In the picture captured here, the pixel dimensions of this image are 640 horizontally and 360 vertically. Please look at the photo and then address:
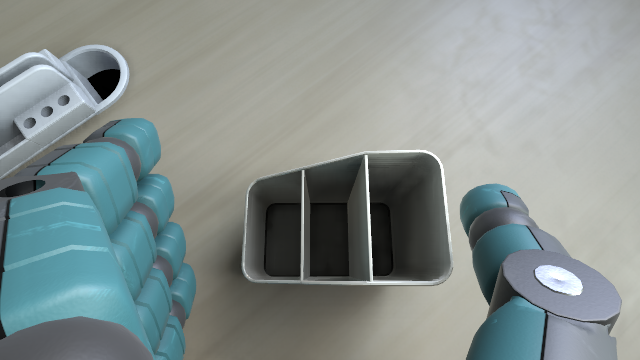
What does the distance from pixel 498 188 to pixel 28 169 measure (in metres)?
0.185

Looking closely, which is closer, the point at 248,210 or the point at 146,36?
the point at 248,210

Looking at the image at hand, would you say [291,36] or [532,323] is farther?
[291,36]

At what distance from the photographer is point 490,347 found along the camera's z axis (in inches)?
3.46

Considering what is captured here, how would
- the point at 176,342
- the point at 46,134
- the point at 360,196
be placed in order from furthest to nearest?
the point at 46,134, the point at 360,196, the point at 176,342

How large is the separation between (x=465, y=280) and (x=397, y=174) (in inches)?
4.91

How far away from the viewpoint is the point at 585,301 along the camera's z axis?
9.6cm

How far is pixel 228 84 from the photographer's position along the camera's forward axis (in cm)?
30.8

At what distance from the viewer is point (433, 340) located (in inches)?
9.79

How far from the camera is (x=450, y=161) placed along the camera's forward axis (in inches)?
11.27

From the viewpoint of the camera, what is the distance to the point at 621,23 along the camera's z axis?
0.323 m

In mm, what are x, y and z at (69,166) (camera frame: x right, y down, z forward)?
(-73, -4, 97)

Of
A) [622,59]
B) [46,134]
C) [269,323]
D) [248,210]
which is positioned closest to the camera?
[248,210]

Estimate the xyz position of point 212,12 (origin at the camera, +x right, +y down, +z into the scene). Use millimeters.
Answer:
(-107, -167, 329)

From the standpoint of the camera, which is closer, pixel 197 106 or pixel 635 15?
pixel 197 106

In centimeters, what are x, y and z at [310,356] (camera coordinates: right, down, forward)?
(-0.7, 13.1, 24.6)

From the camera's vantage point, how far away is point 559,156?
287 millimetres

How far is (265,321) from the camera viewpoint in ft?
0.830

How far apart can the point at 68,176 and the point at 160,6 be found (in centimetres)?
31.0

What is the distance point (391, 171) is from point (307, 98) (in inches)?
5.64

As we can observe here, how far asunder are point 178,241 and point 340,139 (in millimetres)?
166

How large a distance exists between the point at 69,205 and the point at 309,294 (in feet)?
0.679

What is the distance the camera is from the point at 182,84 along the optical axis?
0.308 m
